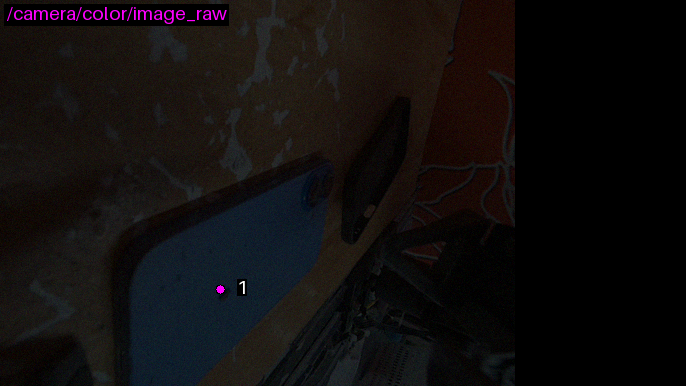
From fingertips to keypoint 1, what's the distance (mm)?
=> 42 millimeters.
